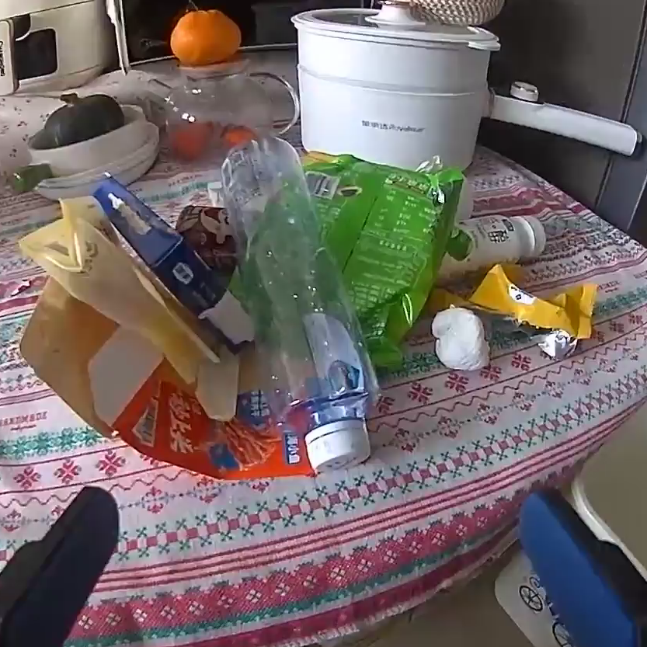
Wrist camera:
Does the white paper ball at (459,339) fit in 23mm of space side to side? No.
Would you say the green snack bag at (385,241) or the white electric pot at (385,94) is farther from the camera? the white electric pot
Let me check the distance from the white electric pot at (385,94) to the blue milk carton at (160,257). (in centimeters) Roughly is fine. Close to 32cm.
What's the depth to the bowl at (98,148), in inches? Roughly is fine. I'd say 18in.
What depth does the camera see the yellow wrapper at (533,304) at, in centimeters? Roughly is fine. I'd estimate 31cm.
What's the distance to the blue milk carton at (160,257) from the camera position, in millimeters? That's 237mm.
